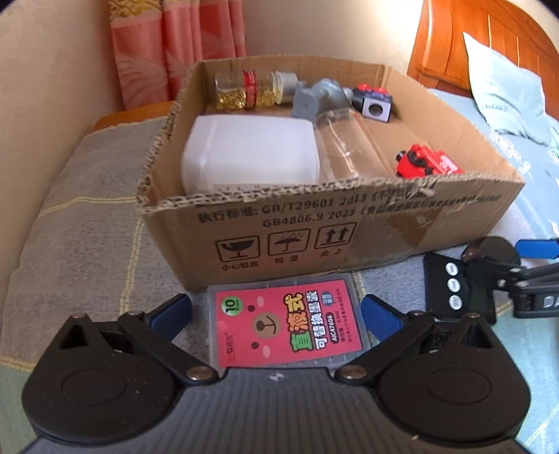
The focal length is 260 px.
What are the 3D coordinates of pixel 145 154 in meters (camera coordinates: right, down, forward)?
(-0.131, -0.081, 0.229)

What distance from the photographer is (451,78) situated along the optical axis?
27.00 inches

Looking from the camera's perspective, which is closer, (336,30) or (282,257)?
(282,257)

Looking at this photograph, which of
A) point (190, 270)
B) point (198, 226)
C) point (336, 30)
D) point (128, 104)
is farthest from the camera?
point (336, 30)

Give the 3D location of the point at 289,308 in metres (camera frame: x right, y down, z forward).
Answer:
(0.007, 0.040, 0.137)

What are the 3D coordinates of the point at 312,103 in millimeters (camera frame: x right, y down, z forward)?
(34, -124, 222)

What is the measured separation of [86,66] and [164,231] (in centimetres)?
37.4

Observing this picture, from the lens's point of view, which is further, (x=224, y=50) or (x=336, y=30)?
(x=336, y=30)

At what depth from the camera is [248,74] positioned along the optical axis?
0.767 ft

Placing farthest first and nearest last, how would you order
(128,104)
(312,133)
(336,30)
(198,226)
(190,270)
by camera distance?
(336,30), (128,104), (312,133), (190,270), (198,226)

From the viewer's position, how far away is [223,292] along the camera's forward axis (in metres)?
0.140

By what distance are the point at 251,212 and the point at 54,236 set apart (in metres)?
0.191

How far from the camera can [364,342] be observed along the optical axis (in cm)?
12.9

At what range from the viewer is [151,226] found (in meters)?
0.096

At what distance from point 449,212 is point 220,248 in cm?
12.9

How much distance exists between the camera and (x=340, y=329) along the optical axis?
0.434 feet

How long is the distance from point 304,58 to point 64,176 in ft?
1.001

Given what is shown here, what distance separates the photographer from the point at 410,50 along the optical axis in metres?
0.753

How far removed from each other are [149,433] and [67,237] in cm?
19.7

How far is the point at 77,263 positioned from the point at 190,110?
5.95 inches

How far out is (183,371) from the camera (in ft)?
0.199

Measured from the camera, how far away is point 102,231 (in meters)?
0.171

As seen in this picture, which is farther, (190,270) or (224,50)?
(224,50)
